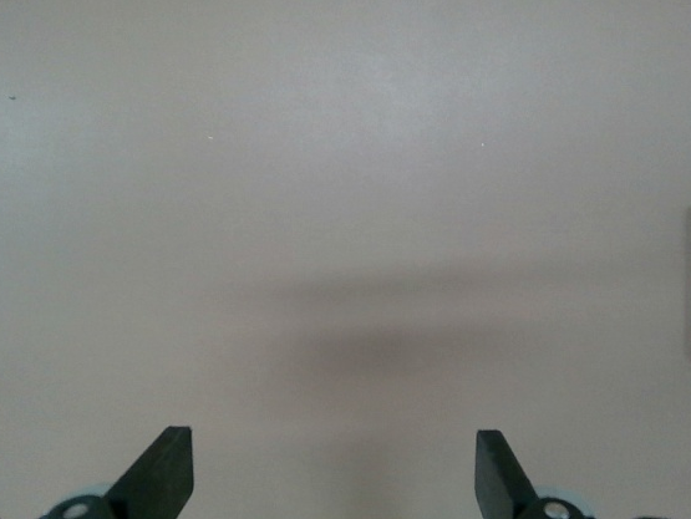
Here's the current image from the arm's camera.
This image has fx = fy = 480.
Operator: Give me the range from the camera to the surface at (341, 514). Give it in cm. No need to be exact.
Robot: Somewhere near 67cm.
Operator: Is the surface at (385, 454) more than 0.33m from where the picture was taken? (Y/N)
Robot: Y
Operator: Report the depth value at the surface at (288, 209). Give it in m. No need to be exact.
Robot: I'd estimate 0.60m.
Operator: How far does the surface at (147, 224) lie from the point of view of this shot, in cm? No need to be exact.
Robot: 62cm, roughly.
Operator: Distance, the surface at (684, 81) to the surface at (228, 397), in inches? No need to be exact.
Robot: It's about 27in.
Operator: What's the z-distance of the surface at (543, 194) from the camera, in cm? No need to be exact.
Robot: Its depth is about 56cm.
